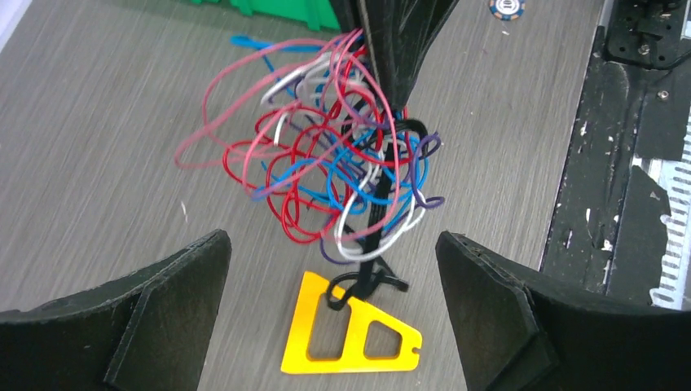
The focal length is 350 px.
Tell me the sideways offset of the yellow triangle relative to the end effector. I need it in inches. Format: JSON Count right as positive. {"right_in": 0.4}
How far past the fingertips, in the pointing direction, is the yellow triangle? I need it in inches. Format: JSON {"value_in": 0.4}
